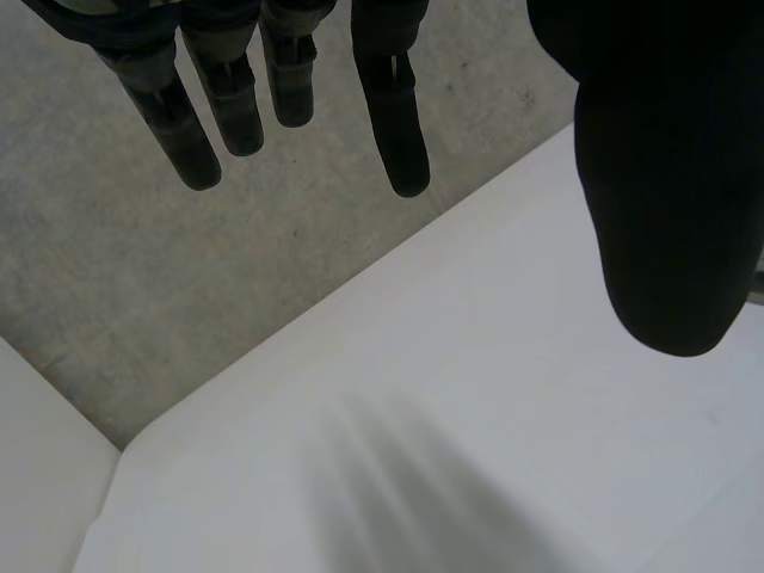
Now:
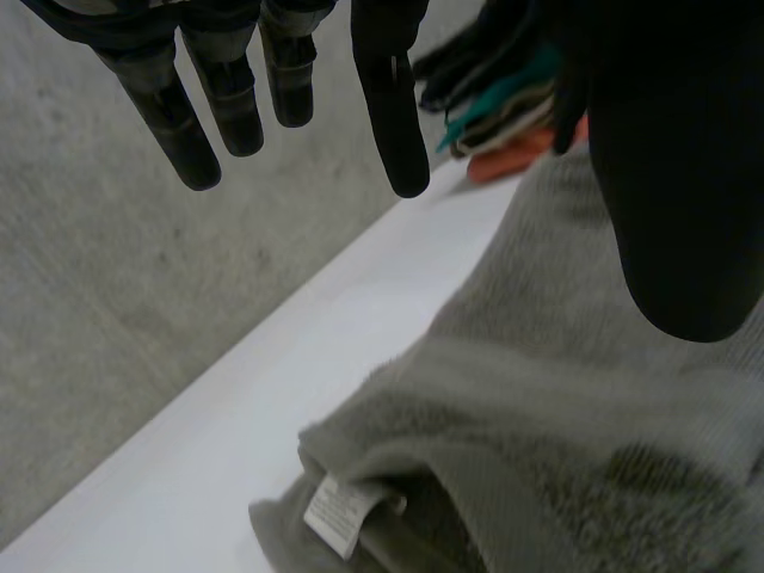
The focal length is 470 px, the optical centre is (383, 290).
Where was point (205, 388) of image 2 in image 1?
[479, 204]
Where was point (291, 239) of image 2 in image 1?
[556, 84]
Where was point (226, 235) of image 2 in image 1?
[502, 73]
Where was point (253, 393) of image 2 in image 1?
[548, 200]
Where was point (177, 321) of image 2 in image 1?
[453, 147]
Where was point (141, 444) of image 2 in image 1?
[427, 239]
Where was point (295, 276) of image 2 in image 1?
[553, 122]
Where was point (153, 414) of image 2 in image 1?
[426, 223]
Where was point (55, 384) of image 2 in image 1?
[365, 182]
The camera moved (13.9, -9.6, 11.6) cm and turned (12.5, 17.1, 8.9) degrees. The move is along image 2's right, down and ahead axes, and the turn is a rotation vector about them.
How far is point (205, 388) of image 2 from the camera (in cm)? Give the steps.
Same point in image 1: (479, 204)
Lens distortion: small
Corrected for the turn = (479, 204) rotated by (-12.5, -17.1, -8.9) degrees = (331, 306)
Parallax in x = 331 - 205 = 126 px
Pixels from centre = 331 - 383 = -52 px
Depth = (focal length × move right - pixels from centre × move ahead) / parallax = (470 × 13.9 - (-52) × 11.6) / 126 = (6533 - (-603.2)) / 126 = 7136.2 / 126 = 56.6 cm
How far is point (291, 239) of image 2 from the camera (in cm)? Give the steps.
Same point in image 1: (556, 84)
Lens distortion: small
Corrected for the turn = (556, 84) rotated by (-12.5, -17.1, -8.9) degrees = (380, 194)
Parallax in x = 380 - 291 = 89 px
Pixels from centre = 380 - 383 = -3 px
Depth = (focal length × move right - pixels from centre × move ahead) / parallax = (470 × 13.9 - (-3) × 11.6) / 89 = (6533 - (-34.8)) / 89 = 6567.8 / 89 = 73.8 cm
